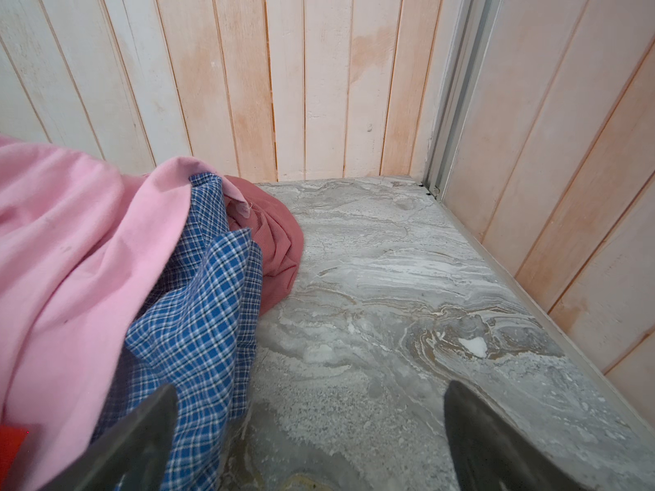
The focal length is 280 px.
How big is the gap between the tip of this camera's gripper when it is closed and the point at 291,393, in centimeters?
11.9

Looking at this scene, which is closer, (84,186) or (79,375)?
(79,375)

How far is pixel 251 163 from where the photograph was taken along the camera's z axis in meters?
0.45

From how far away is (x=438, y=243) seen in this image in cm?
33.4

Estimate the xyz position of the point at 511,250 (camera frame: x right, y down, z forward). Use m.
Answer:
(0.231, 0.005, 0.361)

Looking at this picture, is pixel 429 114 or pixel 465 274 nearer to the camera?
pixel 465 274

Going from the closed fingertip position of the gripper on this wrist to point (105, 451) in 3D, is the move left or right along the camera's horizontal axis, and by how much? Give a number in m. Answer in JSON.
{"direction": "left", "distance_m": 0.038}

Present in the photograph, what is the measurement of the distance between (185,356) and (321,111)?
38.5 cm

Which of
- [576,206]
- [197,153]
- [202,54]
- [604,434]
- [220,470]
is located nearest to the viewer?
[220,470]

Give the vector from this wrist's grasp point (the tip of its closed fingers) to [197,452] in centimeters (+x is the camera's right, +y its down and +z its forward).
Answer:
(-5.1, 3.8, 2.6)

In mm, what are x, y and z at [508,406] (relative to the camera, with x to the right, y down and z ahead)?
(125, 104, 200)

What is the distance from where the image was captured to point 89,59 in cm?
34.4

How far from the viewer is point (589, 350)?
11.07 inches

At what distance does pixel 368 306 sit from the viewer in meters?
0.26

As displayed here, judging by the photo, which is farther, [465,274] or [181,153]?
[181,153]

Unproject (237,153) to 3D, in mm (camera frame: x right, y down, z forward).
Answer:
(-148, -141, 435)

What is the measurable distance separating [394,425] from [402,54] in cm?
42.8

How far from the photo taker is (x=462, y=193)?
442 millimetres

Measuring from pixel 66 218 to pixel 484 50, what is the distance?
19.13 inches

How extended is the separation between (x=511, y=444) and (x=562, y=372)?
204 millimetres

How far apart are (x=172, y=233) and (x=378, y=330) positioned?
0.18 metres

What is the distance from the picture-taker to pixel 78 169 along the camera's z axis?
19.4 centimetres

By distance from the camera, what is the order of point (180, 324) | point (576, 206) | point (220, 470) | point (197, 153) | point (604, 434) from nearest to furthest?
point (180, 324)
point (220, 470)
point (604, 434)
point (576, 206)
point (197, 153)

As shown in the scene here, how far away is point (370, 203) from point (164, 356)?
1.063 feet

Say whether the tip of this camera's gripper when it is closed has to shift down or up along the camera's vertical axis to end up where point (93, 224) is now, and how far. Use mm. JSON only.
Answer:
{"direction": "up", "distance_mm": 63}

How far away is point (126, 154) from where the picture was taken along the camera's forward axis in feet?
1.35

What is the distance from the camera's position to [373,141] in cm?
45.6
